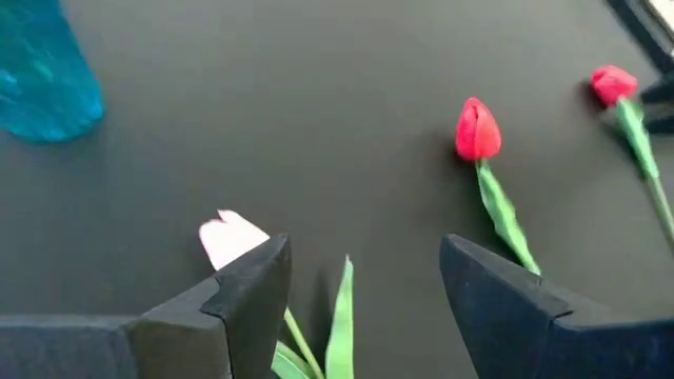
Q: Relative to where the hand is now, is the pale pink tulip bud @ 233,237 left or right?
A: Left.
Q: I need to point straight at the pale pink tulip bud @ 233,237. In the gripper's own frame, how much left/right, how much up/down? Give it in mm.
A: Left by 66 mm and down by 28 mm.
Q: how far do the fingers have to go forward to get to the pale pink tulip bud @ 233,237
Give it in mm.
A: 65 mm.
